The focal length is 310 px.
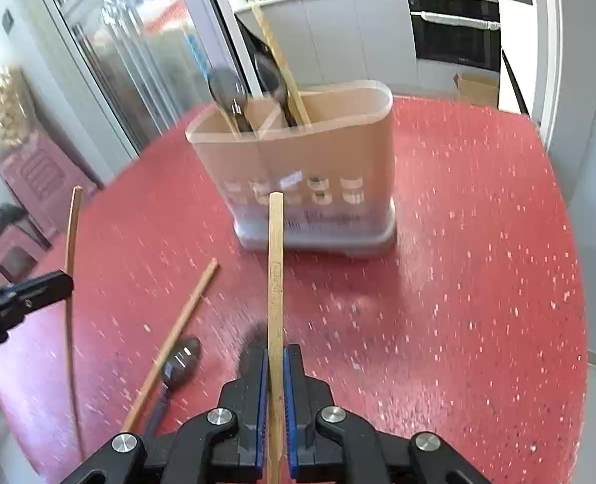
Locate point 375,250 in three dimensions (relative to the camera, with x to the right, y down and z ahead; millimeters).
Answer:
(72, 6, 279)

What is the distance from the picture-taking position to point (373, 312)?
0.801ft

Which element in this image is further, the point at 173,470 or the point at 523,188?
the point at 523,188

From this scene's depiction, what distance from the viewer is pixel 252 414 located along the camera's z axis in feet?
0.247

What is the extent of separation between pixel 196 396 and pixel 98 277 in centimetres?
24.9

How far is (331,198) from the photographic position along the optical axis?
0.245m

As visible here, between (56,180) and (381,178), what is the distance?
156.4cm

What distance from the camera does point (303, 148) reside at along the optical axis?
210 mm

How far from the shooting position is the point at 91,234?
17.38 inches

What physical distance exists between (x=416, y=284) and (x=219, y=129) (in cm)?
22.4

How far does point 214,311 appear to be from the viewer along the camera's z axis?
10.98 inches

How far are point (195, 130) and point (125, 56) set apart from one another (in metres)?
0.816

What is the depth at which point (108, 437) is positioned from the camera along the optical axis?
0.201m

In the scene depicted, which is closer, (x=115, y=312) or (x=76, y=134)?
(x=115, y=312)

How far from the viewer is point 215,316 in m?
0.274

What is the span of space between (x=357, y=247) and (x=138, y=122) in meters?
1.127

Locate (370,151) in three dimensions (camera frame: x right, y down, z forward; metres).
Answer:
(0.052, -0.065, 0.208)

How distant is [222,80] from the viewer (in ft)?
0.830

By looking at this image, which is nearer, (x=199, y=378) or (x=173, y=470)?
(x=173, y=470)

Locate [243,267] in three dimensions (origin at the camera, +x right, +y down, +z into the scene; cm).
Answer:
(-5.5, 2.6, 30.8)

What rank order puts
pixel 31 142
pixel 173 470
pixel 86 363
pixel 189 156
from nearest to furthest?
pixel 173 470 < pixel 86 363 < pixel 189 156 < pixel 31 142

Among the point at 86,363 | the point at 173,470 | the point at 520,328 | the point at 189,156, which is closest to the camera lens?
the point at 173,470

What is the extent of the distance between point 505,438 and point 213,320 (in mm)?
268
